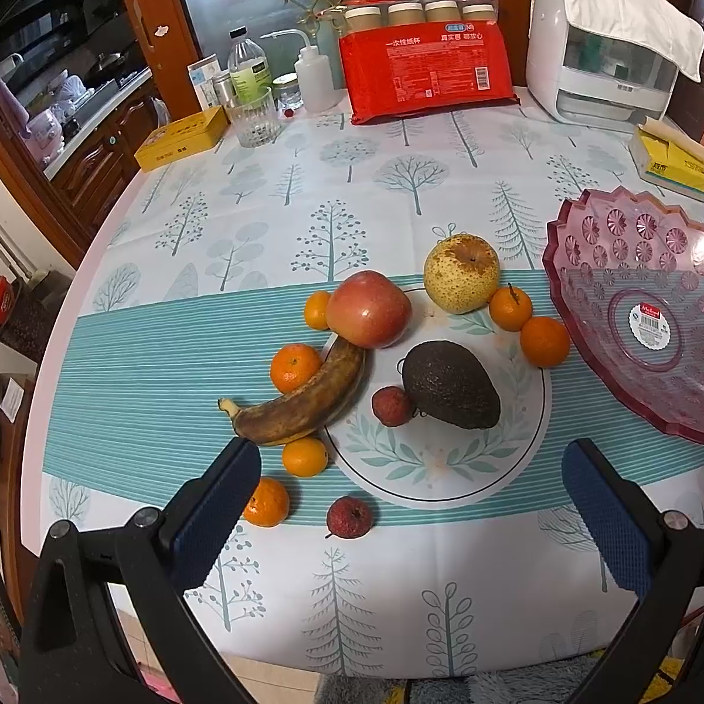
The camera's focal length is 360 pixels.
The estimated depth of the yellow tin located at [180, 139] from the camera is 19 in.
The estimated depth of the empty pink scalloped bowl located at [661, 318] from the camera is 12 in.
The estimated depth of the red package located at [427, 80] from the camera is 18 in.
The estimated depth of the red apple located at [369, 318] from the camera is 11 in.
